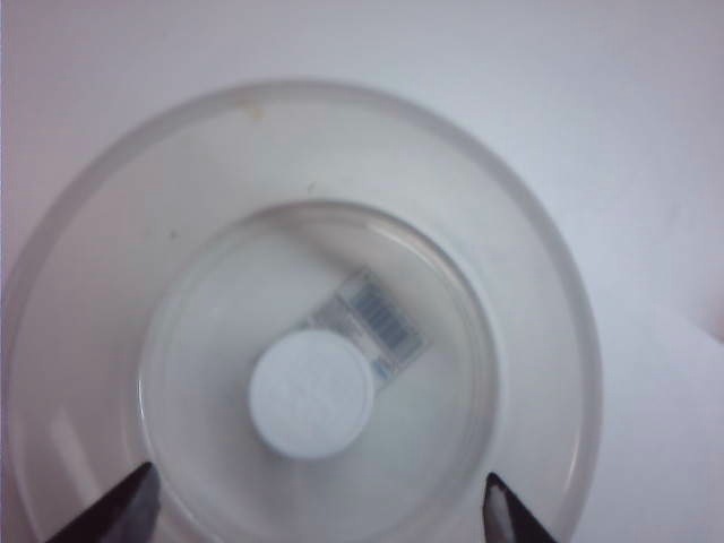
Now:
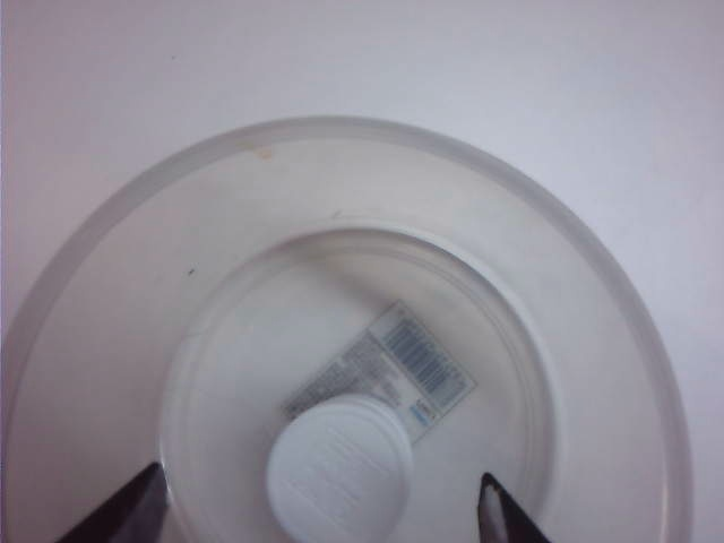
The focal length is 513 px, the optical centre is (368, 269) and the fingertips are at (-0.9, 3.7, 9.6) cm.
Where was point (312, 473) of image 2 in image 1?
[289, 390]
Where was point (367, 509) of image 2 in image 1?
[336, 421]
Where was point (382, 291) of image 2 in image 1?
[351, 258]
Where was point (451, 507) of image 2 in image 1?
[408, 444]
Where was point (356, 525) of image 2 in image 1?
[326, 433]
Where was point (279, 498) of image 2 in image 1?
[259, 409]
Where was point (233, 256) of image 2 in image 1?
[215, 219]
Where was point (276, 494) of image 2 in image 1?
[256, 406]
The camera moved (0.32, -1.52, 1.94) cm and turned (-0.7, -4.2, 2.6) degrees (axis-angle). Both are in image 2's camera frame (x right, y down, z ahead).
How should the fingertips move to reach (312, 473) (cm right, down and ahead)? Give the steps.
In image 1: (289, 390)
Lens distortion: small
Corrected for the turn = (289, 390) rotated by (0.7, 4.2, -2.6) degrees = (333, 385)
Parallax in y = 385 - 473 = -88 px
Pixels from centre = 385 - 269 = 116 px
Depth = (focal length * move down - pixels from centre * move ahead) / parallax = (513 * (-1.52) - 116 * 1.94) / (-88) = (-779.76 - 225.04) / (-88) = -1004.8 / (-88) = 11.4 cm
Right of the camera = (x - centre x) * depth / focal length = (312 - 368) * 11.4 / 513 = -1.2 cm
Down from the camera = (y - centre y) * depth / focal length = (473 - 269) * 11.4 / 513 = 4.5 cm
Offset = (right, down, depth) - fingertips = (-1.2, 4.5, 11.4) - (-0.9, 3.7, 9.6) = (-0.3, 0.8, 1.8) cm
If I closed now, would that point be between the fingertips? maybe
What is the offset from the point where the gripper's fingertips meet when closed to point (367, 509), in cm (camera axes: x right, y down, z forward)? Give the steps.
In image 1: (336, 421)
Lens distortion: small
Corrected for the turn = (336, 421) rotated by (0.7, 4.2, -2.6) degrees = (380, 414)
Parallax in y = 414 - 509 = -95 px
Pixels from centre = 414 - 269 = 145 px
Depth = (focal length * move down - pixels from centre * move ahead) / parallax = (513 * (-1.52) - 145 * 1.94) / (-95) = (-779.76 - 281.3) / (-95) = -1061.06 / (-95) = 11.2 cm
Right of the camera = (x - centre x) * depth / focal length = (367 - 368) * 11.2 / 513 = 0.0 cm
Down from the camera = (y - centre y) * depth / focal length = (509 - 269) * 11.2 / 513 = 5.2 cm
Offset = (right, down, depth) - fingertips = (0.0, 5.2, 11.2) - (-0.9, 3.7, 9.6) = (0.9, 1.5, 1.6) cm
If I closed now, would that point be between the fingertips? no
